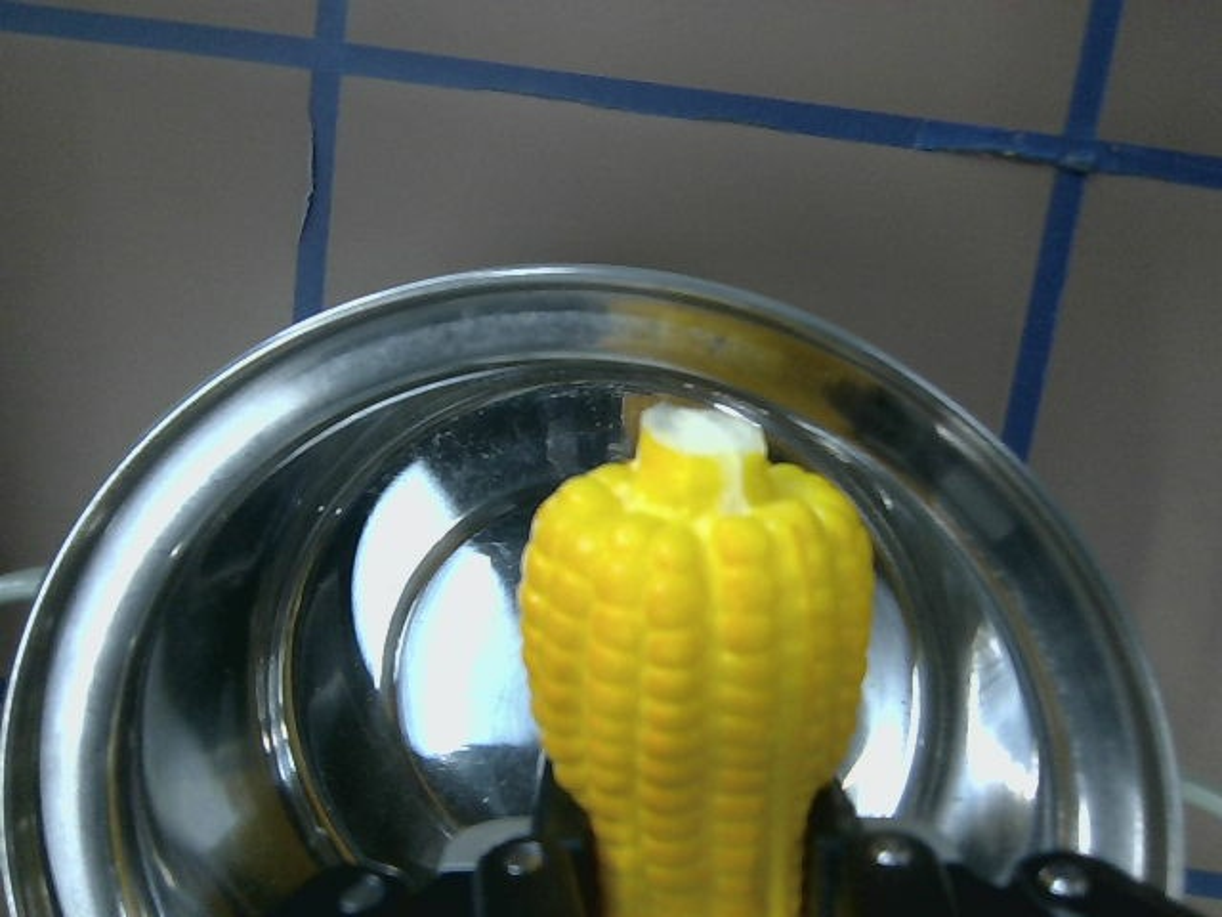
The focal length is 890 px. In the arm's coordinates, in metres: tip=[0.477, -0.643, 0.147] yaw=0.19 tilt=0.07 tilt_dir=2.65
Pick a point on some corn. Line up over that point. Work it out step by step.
Corn: at (697, 574)
Spot straight below the gripper: (675, 598)
Error right in the picture ≈ 0.003 m
Error up in the picture ≈ 0.046 m
Picture right, in the arm's axes = (cos(yaw), sin(yaw)) = (cos(0.19), sin(0.19)) = (0.982, 0.189)
Picture up, in the arm's axes = (-sin(yaw), cos(yaw)) = (-0.189, 0.982)
Move = error right * picture right + error up * picture up = 0.003 * (0.982, 0.189) + 0.046 * (-0.189, 0.982) = (-0.006, 0.046) m
Target = tip + move = (0.477, -0.643) + (-0.006, 0.046) = (0.471, -0.597) m
Distance to move = sqrt((-0.006)^2 + 0.046^2) = 0.046 m
Already lined up (within 0.02 m)? 0.046 >= 0.02, so no
